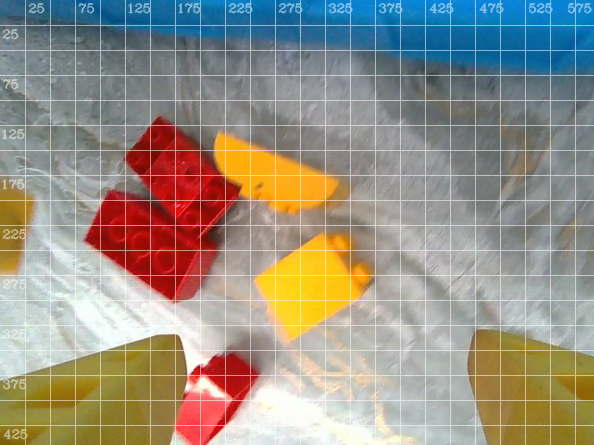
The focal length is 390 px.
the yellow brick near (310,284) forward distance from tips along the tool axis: 2.7 inches
